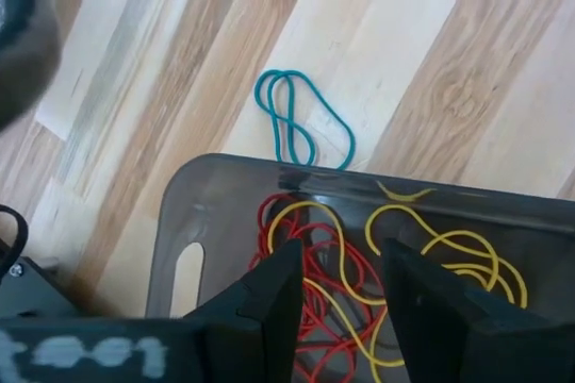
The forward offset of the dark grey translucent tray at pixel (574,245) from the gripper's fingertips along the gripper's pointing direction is 4.8cm.
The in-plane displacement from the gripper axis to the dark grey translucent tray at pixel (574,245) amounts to 11.4cm to the right and 2.2cm down.
